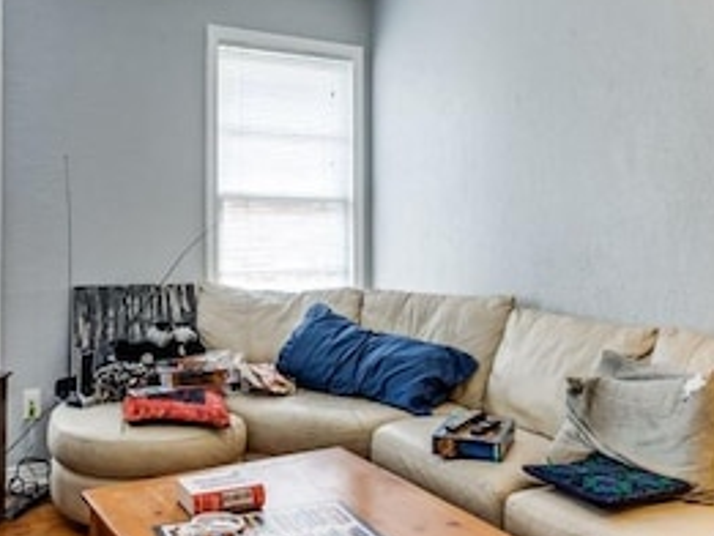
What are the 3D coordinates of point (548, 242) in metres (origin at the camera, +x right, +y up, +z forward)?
(0.86, 0.13, 3.84)

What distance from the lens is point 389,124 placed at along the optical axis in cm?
474

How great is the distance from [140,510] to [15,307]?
1.68 meters

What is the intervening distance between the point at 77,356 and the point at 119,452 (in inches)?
32.7

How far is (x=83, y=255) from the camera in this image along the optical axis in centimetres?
389

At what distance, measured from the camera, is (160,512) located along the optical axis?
7.84ft

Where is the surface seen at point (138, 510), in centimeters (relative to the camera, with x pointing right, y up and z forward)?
(-65, -71, 241)

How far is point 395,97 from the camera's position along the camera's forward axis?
4.69m

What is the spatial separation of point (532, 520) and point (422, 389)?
1.05 meters

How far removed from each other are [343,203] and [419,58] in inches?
37.6

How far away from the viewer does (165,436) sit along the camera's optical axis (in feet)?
10.6

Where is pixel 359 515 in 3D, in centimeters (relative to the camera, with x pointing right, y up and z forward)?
(0, -70, 238)

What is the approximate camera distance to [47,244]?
12.4 feet

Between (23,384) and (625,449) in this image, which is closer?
(625,449)

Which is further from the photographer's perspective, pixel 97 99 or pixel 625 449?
pixel 97 99

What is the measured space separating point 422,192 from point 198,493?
2.54m

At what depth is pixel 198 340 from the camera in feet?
13.2

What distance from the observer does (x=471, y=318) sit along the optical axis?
3893mm

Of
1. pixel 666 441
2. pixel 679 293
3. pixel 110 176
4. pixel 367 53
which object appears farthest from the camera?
pixel 367 53

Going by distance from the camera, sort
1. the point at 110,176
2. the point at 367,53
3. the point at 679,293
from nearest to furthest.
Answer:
1. the point at 679,293
2. the point at 110,176
3. the point at 367,53

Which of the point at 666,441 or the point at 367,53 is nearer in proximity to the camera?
the point at 666,441

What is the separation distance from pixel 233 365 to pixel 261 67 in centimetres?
170

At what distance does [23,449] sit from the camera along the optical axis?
3766mm
